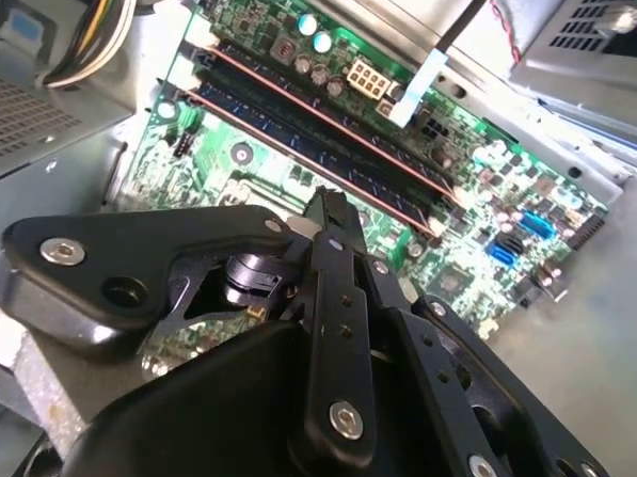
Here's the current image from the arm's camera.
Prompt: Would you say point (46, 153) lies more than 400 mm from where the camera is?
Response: no

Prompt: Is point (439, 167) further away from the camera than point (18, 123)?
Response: yes

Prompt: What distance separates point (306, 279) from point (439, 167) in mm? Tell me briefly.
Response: Around 146 mm.

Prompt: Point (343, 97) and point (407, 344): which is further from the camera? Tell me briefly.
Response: point (343, 97)

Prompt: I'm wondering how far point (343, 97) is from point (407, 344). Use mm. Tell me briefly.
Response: approx 149 mm

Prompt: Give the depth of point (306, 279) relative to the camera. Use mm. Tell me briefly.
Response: Roughly 105 mm from the viewpoint.

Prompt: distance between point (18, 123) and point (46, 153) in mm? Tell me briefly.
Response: Somewhere around 21 mm.

